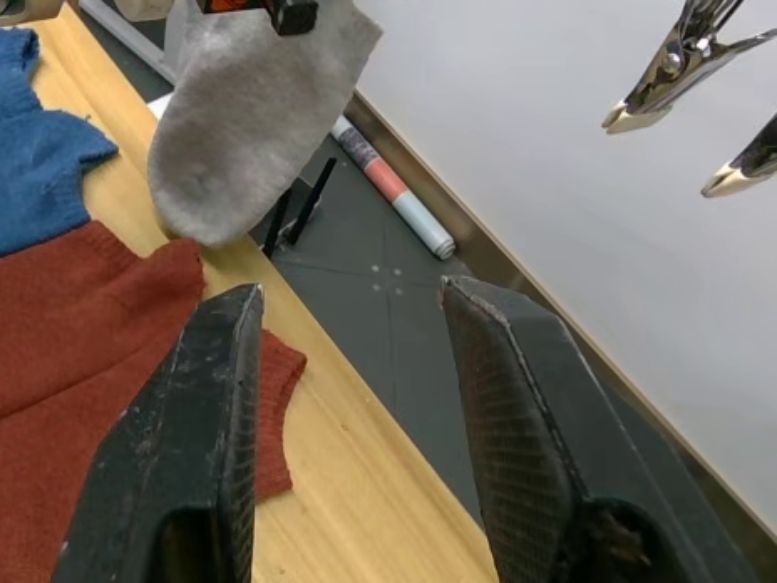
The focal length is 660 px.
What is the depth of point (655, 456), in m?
0.06
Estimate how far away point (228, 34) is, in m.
0.31
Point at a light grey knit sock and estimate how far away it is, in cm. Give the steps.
Location: (258, 99)
Edges: (183, 69), (324, 135)
Size in pixels = √((324 − 183)² + (135 − 69)²) = 156 px
Real size ≈ 7.9 cm
Depth = focal length × real size ÷ size in pixels = 660 × 7.9 ÷ 156 = 33.4 cm
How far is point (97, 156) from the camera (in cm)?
40.3
